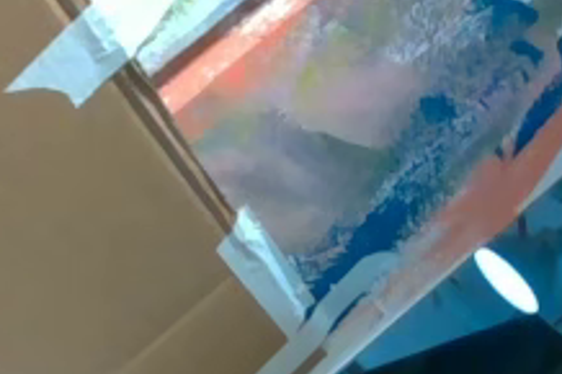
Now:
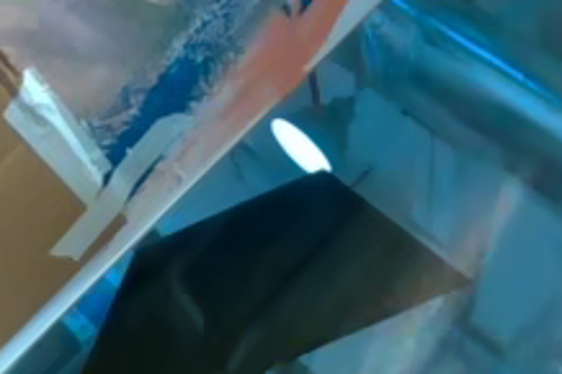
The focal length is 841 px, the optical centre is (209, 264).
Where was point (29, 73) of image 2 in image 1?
[243, 212]
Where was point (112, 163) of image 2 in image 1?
[315, 298]
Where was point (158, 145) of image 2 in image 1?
[362, 282]
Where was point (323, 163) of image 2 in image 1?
[530, 299]
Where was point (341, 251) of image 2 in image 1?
out of view
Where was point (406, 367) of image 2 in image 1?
out of view
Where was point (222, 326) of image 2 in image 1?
out of view
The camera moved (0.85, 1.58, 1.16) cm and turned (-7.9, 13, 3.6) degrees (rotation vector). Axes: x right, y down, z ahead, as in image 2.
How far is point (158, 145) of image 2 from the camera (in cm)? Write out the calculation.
Match in image 1: (362, 282)
Lens distortion: small
With the camera's turn undone = (362, 282) rotated by (7.9, -13, -3.6) degrees = (167, 162)
Shift in y = 162 - 145 = 17 px
Pixels from centre = 162 - 264 = -102 px
Depth = (focal length * move down - pixels from centre * move ahead) / shift = (841 * 1.58 - (-102) * 1.16) / 17 = (1328.78 - (-118.32)) / 17 = 1447.1 / 17 = 85.1 cm
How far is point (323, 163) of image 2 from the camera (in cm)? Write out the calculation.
Match in image 1: (530, 299)
Lens distortion: small
With the camera's turn undone = (530, 299) rotated by (7.9, -13, -3.6) degrees = (324, 170)
Shift in y = 170 - 163 = 7 px, too small to triangulate
Depth: about 98.8 cm
